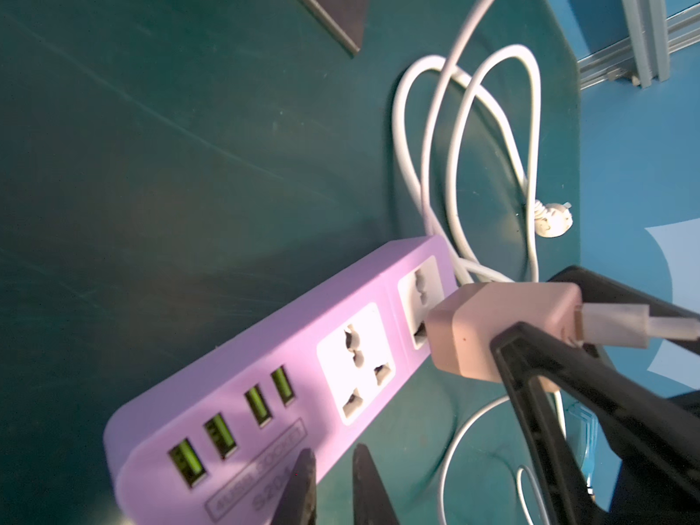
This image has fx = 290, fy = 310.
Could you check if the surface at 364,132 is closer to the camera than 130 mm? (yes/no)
no
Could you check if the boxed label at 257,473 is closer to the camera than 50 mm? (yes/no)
no
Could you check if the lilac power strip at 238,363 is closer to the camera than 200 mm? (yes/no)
yes
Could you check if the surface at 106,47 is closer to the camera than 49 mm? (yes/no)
no
